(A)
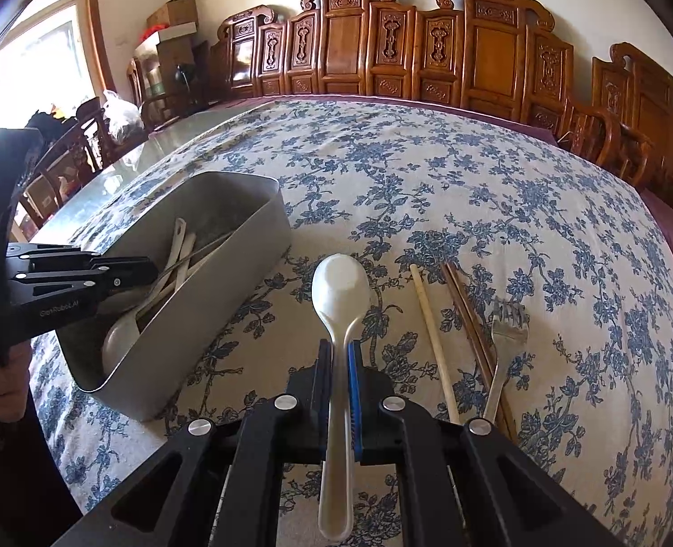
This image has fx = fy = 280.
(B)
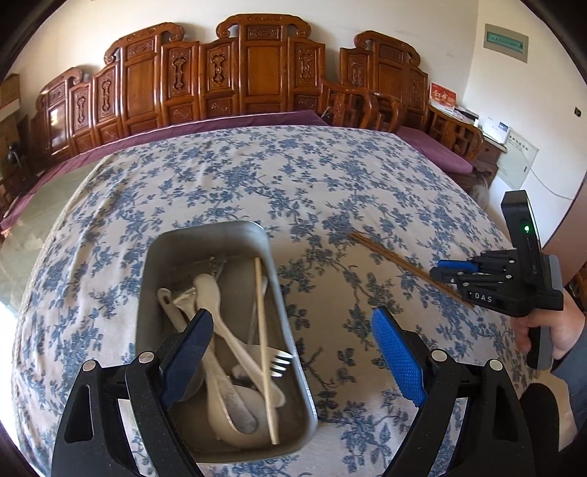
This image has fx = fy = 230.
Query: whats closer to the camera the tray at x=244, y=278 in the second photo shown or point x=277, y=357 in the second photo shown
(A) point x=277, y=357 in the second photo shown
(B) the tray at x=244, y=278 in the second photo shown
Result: A
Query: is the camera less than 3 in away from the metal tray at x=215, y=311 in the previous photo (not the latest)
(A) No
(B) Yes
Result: A
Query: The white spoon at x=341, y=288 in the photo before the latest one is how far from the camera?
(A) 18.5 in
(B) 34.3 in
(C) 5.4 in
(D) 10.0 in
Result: C
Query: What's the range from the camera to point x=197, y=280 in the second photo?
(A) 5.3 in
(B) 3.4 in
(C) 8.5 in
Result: C
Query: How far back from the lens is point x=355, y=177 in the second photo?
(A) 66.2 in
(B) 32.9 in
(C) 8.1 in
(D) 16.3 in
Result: D
